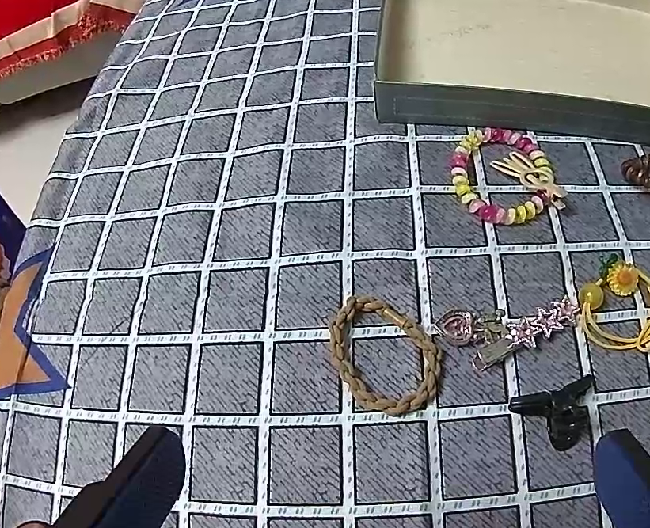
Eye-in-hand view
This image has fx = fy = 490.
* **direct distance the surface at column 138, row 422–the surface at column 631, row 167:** 32.1 cm
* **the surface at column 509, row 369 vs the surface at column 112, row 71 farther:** the surface at column 112, row 71
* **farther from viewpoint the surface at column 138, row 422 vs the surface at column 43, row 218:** the surface at column 43, row 218
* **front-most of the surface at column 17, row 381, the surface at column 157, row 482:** the surface at column 157, row 482
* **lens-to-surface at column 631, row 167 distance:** 25.8 cm
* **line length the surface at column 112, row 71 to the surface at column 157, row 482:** 40.4 cm
